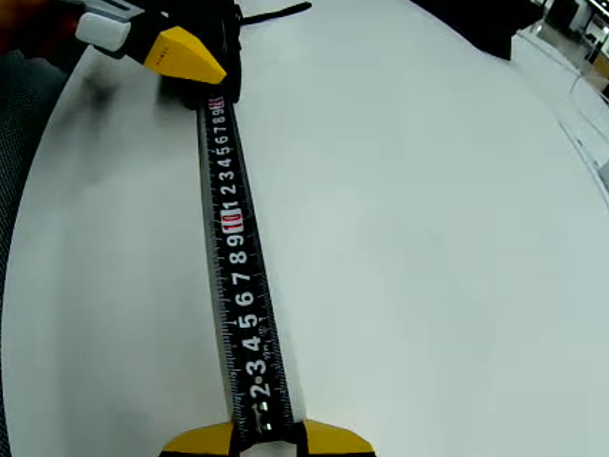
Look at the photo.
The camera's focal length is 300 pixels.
Can you estimate how far pixel 117,262 is from pixel 118,309, in m? Reply in plain English. Best guess: 0.03 metres.
Say the depth of pixel 118,309. (Unit: m) Reply in plain English. That's 0.13 metres.
Pixel 279,74 — depth, in m? Reply in plain English. That's 0.23 metres.
Of the two, pixel 471,132 and pixel 463,72, which is closest to the camera? Reply in plain English. Closer: pixel 471,132
